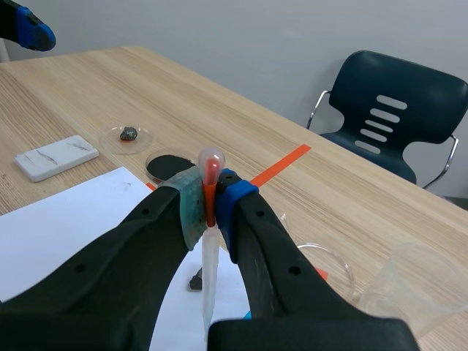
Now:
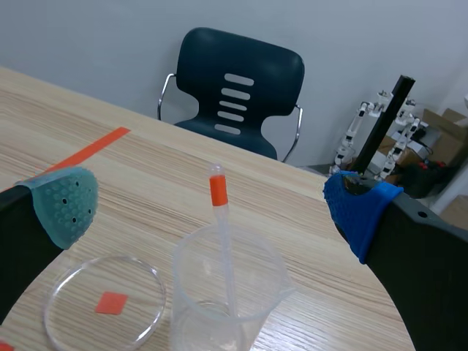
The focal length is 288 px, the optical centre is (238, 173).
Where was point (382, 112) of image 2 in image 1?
out of view
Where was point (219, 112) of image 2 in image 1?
[362, 130]
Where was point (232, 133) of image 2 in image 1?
[372, 151]
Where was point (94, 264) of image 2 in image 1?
[305, 247]
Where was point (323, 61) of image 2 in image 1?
out of view
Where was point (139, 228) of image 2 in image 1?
[329, 229]
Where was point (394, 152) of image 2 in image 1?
out of view
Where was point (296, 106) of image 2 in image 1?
[451, 136]
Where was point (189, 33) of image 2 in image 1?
[353, 54]
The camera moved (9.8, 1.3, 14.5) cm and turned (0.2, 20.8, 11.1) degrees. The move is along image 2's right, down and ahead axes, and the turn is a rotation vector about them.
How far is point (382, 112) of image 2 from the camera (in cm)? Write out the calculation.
Match in image 1: out of view, so can't triangulate
Estimated depth ≈ 152.0 cm
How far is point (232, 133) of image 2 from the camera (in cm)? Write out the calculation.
Match in image 1: (372, 151)
Lens distortion: small
Corrected for the turn = (372, 151) rotated by (-0.2, -20.8, -11.1) degrees = (254, 140)
Parallax in x = 254 - 232 = 22 px
Pixels from centre = 254 - 238 = 16 px
Depth = (focal length × move right - pixels from centre × move ahead) / parallax = (288 × 9.8 - 16 × 14.5) / 22 = (2822.4 - 232) / 22 = 2590.4 / 22 = 117.7 cm
